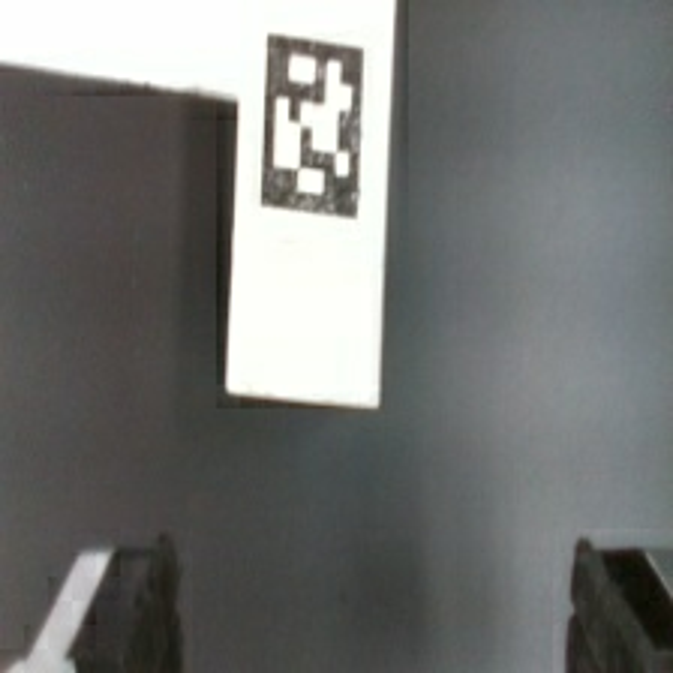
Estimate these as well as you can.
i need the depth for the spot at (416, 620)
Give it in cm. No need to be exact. It's about 12 cm away.
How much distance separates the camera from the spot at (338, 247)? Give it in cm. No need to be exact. It's 9 cm away.
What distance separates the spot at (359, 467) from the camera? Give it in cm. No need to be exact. 12 cm from the camera.
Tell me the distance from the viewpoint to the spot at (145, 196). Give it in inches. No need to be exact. About 5 in.
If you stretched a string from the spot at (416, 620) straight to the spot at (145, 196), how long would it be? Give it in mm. It comes to 92 mm.
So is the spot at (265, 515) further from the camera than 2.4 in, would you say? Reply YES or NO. YES
